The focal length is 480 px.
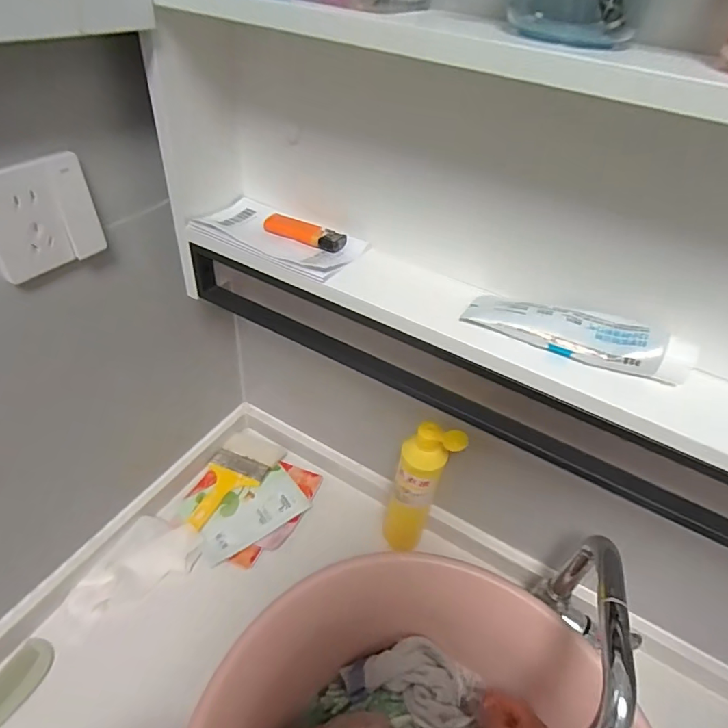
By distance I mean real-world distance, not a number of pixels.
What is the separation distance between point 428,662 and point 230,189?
59.3cm

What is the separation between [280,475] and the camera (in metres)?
0.730

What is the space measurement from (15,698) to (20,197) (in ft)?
1.684

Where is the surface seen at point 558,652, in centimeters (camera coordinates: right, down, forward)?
(20.9, 31.0, 51.8)

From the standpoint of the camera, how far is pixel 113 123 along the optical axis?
432 mm

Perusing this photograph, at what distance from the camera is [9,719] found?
0.501 meters

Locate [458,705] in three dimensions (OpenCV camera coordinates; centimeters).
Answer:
(11.4, 41.3, 58.3)

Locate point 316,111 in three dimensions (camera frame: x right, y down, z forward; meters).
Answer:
(-0.047, -0.250, 0.477)

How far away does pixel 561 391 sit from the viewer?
0.363 meters

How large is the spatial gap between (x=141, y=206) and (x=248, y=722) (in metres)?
0.536

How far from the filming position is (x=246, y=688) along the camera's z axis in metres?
0.489

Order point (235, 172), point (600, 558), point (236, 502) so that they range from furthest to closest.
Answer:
point (236, 502), point (235, 172), point (600, 558)

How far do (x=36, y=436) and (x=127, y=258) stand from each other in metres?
0.245

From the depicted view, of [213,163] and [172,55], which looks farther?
[213,163]

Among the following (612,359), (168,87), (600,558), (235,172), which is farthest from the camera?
(235,172)

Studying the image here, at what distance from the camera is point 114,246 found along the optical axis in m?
0.490

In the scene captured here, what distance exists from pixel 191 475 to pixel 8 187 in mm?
467

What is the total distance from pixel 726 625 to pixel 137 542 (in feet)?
2.739

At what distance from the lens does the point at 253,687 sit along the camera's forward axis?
0.496 metres

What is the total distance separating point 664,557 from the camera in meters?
0.752

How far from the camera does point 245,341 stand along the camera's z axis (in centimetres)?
78.6

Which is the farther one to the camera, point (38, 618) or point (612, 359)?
point (38, 618)

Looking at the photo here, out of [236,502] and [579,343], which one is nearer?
[579,343]
